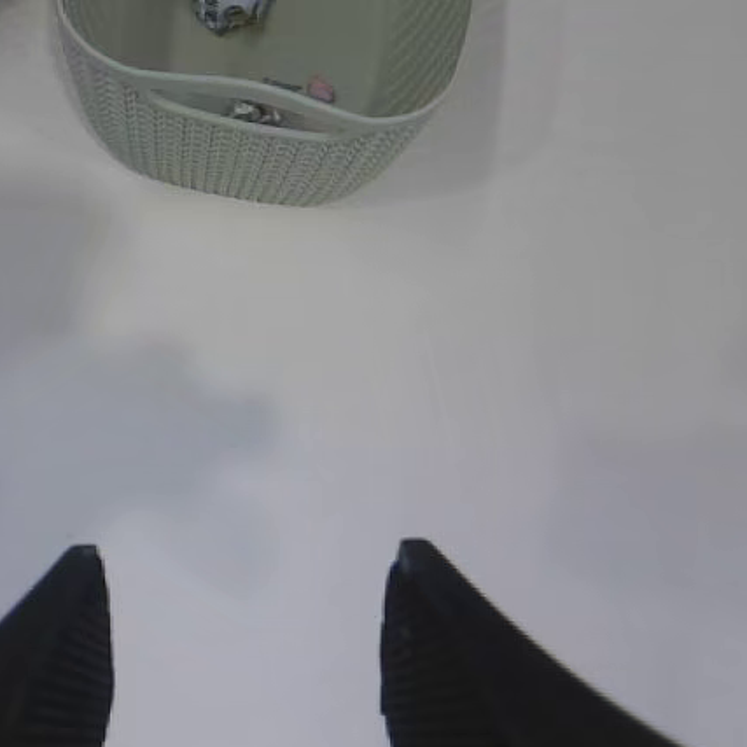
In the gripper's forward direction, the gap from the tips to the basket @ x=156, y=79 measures 206 mm.
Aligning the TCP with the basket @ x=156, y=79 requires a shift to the left.
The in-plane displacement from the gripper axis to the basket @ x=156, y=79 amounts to 25 mm to the left and 47 mm up.
